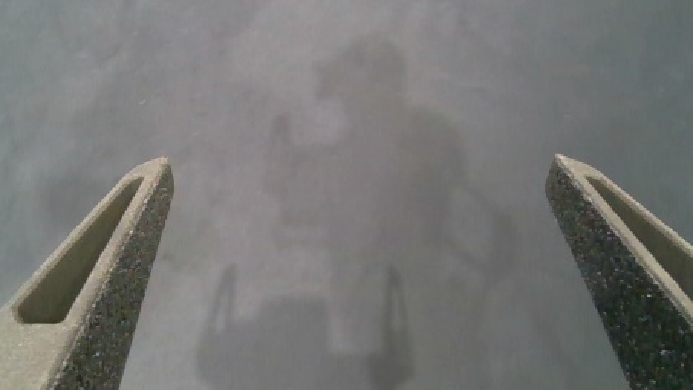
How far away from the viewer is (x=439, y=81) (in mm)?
343

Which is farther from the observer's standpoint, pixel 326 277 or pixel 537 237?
pixel 537 237

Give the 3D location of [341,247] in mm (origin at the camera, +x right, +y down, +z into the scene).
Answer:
(-4, 33, 315)

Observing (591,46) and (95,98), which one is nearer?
(95,98)

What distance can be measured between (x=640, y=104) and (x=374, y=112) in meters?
0.19

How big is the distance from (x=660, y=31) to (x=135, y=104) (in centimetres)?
37.2

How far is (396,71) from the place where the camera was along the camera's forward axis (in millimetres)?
341

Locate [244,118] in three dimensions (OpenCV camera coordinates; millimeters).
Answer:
(-68, -50, 322)

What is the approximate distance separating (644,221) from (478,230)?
228 millimetres

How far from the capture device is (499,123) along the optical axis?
34.4 cm

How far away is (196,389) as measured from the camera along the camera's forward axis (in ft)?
0.95

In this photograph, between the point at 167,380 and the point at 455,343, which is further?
the point at 455,343

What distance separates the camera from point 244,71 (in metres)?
0.33

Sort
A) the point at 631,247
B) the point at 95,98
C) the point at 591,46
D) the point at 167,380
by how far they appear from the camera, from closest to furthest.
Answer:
the point at 631,247 < the point at 167,380 < the point at 95,98 < the point at 591,46

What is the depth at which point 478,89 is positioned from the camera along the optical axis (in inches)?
13.62

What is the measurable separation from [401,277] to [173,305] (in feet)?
0.47

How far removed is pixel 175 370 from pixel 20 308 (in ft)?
0.78

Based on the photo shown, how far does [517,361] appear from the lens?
0.32 metres

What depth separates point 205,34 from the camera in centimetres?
32.8

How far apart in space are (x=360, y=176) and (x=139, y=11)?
18.5 centimetres

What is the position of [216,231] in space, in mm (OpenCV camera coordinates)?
(-82, 23, 307)

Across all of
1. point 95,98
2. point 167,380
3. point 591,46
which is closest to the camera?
point 167,380

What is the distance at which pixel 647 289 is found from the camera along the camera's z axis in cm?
8.9
